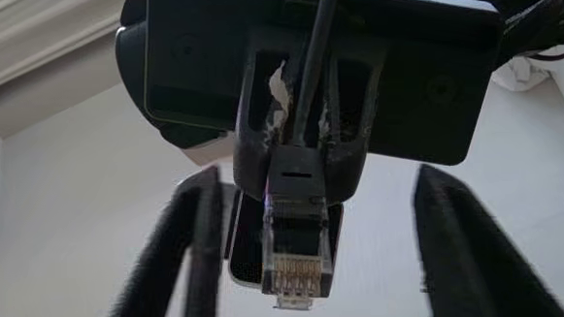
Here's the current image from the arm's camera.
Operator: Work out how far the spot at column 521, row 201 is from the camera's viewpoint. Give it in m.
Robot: 1.87
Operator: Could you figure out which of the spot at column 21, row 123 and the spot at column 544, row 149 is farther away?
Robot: spot at column 21, row 123
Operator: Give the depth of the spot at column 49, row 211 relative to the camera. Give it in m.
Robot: 2.68
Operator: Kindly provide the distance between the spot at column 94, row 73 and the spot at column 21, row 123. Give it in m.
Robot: 0.51
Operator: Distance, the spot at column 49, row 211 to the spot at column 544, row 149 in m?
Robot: 1.97
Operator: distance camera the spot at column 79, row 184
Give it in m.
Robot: 2.71
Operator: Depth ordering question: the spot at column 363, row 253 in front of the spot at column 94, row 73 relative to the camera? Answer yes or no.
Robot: yes
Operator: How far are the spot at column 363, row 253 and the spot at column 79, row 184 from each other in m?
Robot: 1.37
